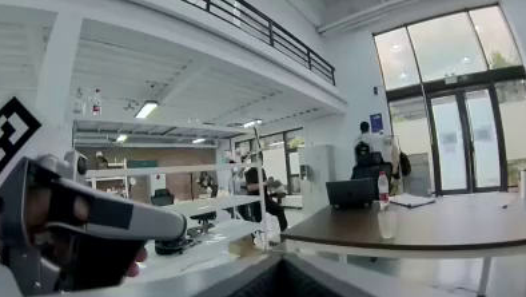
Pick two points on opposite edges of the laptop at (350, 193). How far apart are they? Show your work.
Physical span ≈ 31.1 cm
Edge pixels: (327, 193), (374, 193)
Apparent span = 374 - 327 = 47 px
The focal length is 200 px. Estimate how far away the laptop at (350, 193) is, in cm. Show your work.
Distance = focal length · physical span / apparent span = 200 · 31.1 / 47 = 132.3 cm
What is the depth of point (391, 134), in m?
4.424
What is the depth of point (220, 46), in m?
2.165
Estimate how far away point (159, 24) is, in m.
1.584
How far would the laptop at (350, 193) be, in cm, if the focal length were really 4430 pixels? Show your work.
Distance = focal length · physical span / apparent span = 4430 · 31.1 / 47 = 2931.3 cm
